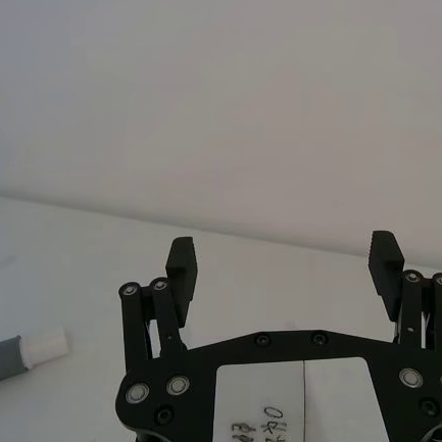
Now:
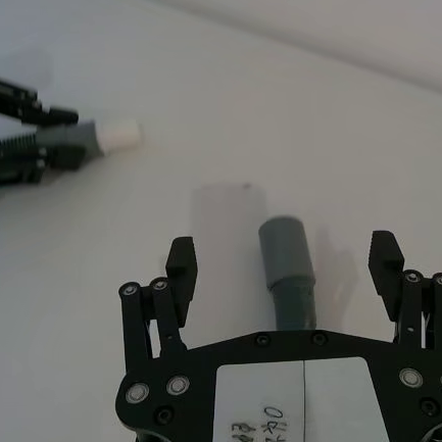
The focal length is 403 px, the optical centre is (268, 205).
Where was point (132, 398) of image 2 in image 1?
on the gripper
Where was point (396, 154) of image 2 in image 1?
[306, 294]
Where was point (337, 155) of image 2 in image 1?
[252, 302]
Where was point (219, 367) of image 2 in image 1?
on the gripper
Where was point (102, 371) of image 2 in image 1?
out of view
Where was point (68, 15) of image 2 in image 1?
[0, 205]
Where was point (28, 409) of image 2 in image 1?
out of view
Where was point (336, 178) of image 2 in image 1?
[252, 323]
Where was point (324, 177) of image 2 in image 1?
[240, 324]
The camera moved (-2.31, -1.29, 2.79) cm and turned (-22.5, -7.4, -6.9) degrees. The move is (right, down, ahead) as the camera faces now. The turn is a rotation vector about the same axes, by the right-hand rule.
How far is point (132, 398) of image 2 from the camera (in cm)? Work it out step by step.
Same point in image 1: it moves with the camera, so can't triangulate
Depth by eye ≈ 10.2 cm
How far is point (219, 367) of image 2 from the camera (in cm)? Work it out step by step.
Same point in image 1: it moves with the camera, so can't triangulate
Depth by eye ≈ 10.9 cm
